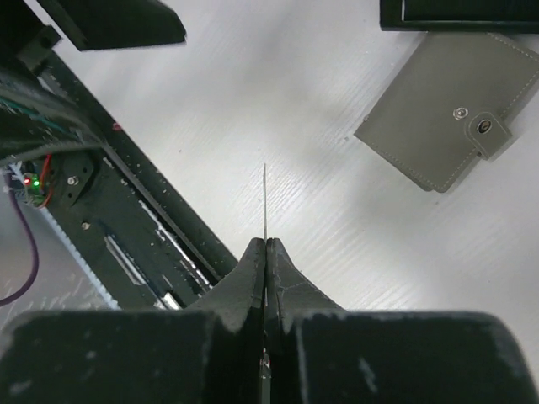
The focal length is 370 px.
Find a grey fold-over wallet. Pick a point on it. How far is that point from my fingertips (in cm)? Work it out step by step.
Where the fingertips would meet: at (265, 244), depth: about 15.0 cm
Grey fold-over wallet: at (433, 125), depth: about 25.3 cm
Forward = object depth - fingertip depth = 25.3 - 15.0 = 10.3 cm
Right of the fingertips: about 11.6 cm
Down from the fingertips: about -7.1 cm
Distance = sqrt(forward^2 + right^2 + down^2) = sqrt(10.3^2 + 11.6^2 + (-7.1)^2) = 17.1 cm
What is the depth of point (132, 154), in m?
0.39
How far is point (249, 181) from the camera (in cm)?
33.6
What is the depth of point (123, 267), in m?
0.41
